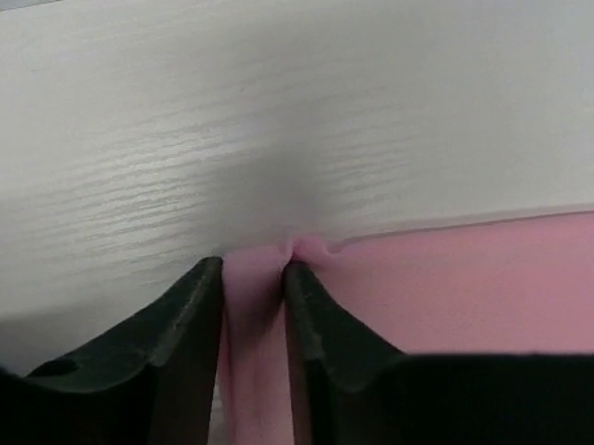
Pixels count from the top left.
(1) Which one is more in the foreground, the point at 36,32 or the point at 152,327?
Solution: point at 152,327
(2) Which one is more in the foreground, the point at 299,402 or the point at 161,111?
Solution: point at 299,402
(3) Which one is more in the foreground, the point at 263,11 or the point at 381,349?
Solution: point at 381,349
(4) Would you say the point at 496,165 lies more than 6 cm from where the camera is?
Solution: Yep.
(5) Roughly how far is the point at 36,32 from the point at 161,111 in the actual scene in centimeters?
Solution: 4.1
